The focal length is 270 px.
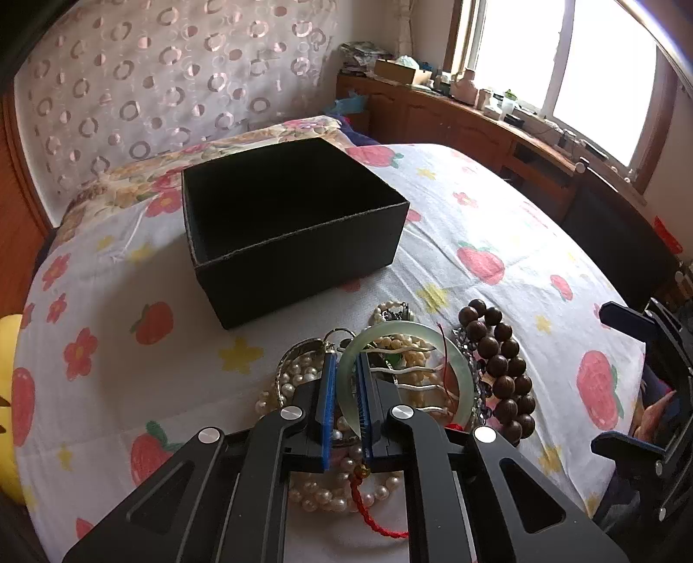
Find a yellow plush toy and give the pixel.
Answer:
[8, 389]

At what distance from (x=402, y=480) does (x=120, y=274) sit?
258mm

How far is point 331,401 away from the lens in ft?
0.29

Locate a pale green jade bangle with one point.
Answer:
(459, 368)

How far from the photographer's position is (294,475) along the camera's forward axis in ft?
0.34

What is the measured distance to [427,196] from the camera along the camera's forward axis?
271 millimetres

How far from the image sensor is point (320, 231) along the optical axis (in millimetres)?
130

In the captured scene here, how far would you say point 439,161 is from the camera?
0.35 metres

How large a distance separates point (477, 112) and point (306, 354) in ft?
4.97

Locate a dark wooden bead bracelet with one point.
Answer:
(504, 372)

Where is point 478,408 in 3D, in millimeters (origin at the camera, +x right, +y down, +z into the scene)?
(70, 60, 120)

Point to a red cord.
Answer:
(367, 516)

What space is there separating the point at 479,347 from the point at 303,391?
0.11 metres

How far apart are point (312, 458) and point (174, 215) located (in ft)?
0.84

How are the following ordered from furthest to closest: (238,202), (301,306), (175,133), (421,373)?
(175,133) > (238,202) > (301,306) > (421,373)

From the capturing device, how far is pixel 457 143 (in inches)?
47.06

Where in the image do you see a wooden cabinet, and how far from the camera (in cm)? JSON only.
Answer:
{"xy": [477, 126], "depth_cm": 104.0}

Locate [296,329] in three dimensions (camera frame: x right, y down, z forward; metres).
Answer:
(-0.030, 0.021, 0.158)

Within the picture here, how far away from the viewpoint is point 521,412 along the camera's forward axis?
11.6 centimetres

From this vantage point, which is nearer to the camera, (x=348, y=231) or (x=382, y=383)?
(x=382, y=383)

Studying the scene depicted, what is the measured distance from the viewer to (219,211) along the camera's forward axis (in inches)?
8.07

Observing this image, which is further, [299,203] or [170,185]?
[170,185]

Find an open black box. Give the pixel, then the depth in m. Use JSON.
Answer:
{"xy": [295, 243], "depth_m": 0.128}
